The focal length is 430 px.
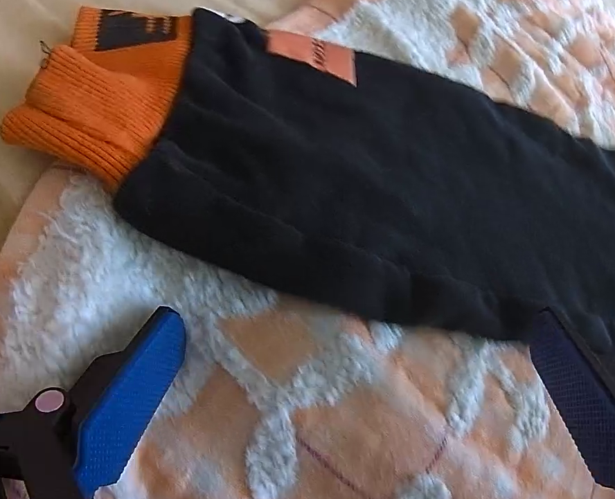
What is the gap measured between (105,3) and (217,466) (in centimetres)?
19.5

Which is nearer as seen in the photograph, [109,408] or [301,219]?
[109,408]

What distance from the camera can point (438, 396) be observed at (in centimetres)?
12.3

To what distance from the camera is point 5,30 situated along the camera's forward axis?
136 mm

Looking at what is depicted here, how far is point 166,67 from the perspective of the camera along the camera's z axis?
0.133 m

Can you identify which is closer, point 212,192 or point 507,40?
point 212,192

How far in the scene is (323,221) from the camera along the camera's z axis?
12.6 cm

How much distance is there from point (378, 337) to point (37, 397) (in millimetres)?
94

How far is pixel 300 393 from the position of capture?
0.115 meters

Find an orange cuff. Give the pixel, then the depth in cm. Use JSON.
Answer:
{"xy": [100, 102], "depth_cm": 11.0}

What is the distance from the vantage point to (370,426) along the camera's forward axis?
0.115 metres

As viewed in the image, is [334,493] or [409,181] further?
[409,181]

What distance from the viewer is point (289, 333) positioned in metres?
0.120

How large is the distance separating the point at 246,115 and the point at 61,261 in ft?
0.245

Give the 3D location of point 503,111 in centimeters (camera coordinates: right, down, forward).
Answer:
(10.2, -7.1, 19.7)

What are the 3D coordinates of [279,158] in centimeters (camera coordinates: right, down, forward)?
(-0.9, -2.8, 13.1)

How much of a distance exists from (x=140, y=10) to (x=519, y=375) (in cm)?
22.1

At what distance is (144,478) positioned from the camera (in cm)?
9.5
